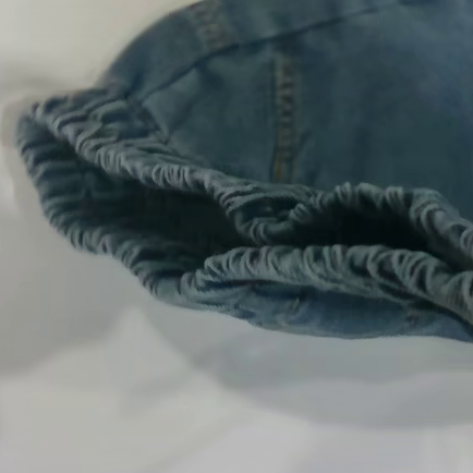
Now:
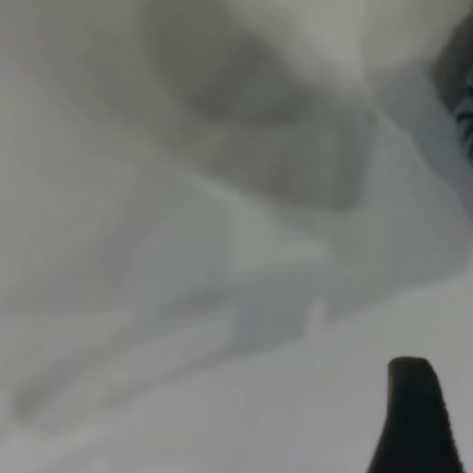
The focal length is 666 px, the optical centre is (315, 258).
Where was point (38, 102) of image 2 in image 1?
out of view
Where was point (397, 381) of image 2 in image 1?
on the gripper
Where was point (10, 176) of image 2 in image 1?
out of view
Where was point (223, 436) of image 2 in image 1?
out of view
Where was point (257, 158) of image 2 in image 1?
out of view
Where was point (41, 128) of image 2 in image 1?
out of view
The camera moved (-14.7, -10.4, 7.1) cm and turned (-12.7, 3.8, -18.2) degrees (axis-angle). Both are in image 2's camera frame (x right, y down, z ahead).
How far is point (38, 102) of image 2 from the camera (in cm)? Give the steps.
Same point in image 1: out of view, so can't triangulate
Estimated depth ≈ 13.6 cm
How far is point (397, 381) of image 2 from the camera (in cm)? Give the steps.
Same point in image 1: it moves with the camera, so can't triangulate
Estimated depth ≈ 11.6 cm
